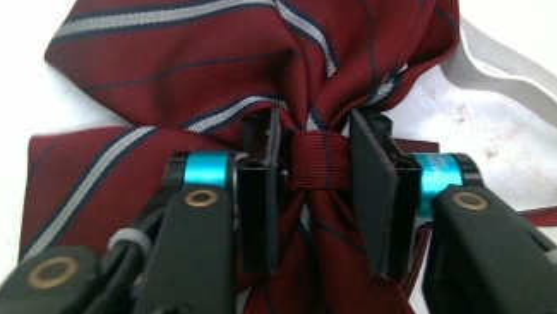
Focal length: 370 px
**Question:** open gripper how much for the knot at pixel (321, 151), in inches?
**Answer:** 0.6 inches

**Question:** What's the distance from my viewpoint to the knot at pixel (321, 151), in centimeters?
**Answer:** 9.2 centimeters

